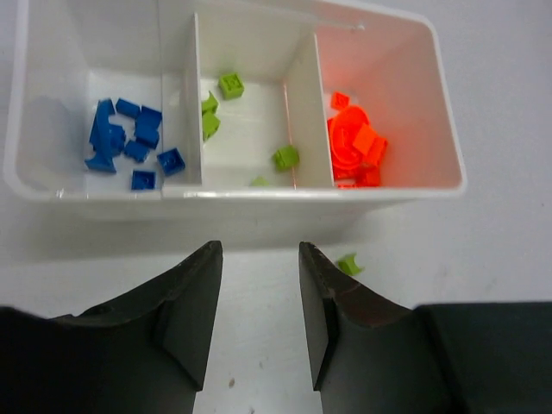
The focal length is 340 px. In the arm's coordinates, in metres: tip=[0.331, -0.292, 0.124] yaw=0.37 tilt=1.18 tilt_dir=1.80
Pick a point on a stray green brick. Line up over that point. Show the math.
Stray green brick: at (348, 264)
Where the gripper would land: (221, 272)
Gap right in the image ~ 0.103 m
Gap up in the image ~ 0.007 m
Image right, in the arm's axes = (cos(yaw), sin(yaw)) = (cos(0.37), sin(0.37)) = (0.932, 0.362)
Image up, in the arm's axes = (-sin(yaw), cos(yaw)) = (-0.362, 0.932)
Move = gap right * image right + gap up * image up = 0.103 * (0.932, 0.362) + 0.007 * (-0.362, 0.932) = (0.093, 0.044) m
Goal = tip + move = (0.331, -0.292) + (0.093, 0.044) = (0.424, -0.248) m
Length of the move = sqrt(0.093**2 + 0.044**2) = 0.103 m
Lined up before the move (within 0.02 m)? 0.103 >= 0.02, so no
